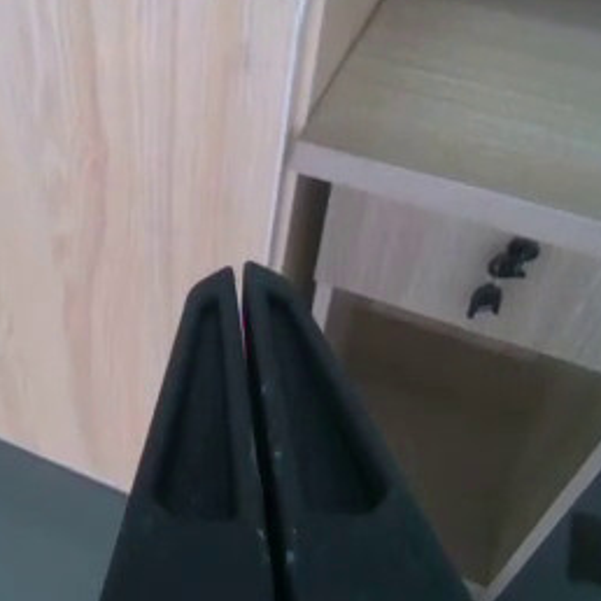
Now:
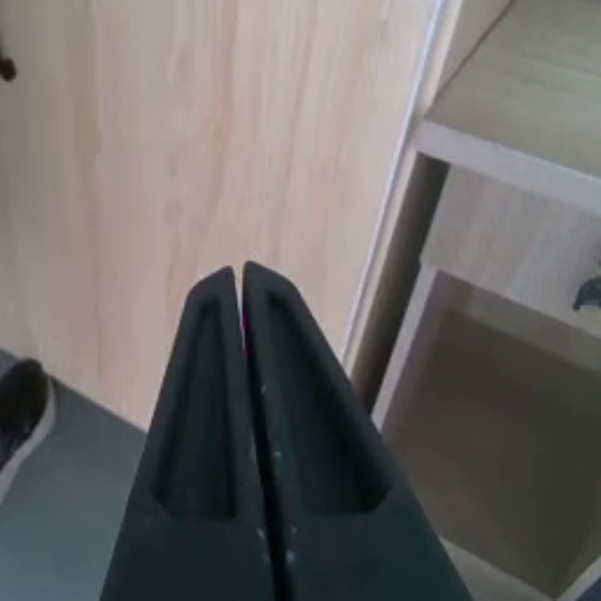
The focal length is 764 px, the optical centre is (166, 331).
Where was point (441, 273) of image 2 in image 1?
[337, 290]
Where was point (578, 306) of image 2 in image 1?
[472, 312]
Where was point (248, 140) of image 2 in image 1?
[125, 173]
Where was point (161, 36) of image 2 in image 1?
[22, 73]
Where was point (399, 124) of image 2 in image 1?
[275, 146]
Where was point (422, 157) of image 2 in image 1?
[303, 178]
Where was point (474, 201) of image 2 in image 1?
[359, 218]
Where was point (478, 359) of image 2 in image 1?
[390, 354]
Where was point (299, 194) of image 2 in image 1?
[185, 223]
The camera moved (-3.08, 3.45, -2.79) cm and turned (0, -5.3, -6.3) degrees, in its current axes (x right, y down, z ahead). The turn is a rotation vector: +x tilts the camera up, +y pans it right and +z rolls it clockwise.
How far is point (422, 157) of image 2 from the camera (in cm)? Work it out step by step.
Match in image 1: (303, 178)
Lens distortion: small
Corrected for the turn = (303, 178) rotated by (0, 5.3, 6.3) degrees = (394, 195)
Shift in y = 195 - 157 = 38 px
Pixels from centre = 195 - 331 = -136 px
Depth = (focal length · move down - pixels from centre · move ahead) / shift = (764 · 3.45 - (-136) · (-2.79)) / 38 = (2635.8 - 379.44) / 38 = 2256.36 / 38 = 59.4 cm
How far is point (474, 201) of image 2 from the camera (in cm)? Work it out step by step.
Match in image 1: (359, 218)
Lens distortion: small
Corrected for the turn = (359, 218) rotated by (0, 5.3, 6.3) degrees = (448, 241)
Shift in y = 241 - 201 = 40 px
Pixels from centre = 241 - 331 = -90 px
Depth = (focal length · move down - pixels from centre · move ahead) / shift = (764 · 3.45 - (-90) · (-2.79)) / 40 = (2635.8 - 251.1) / 40 = 2384.7 / 40 = 59.6 cm
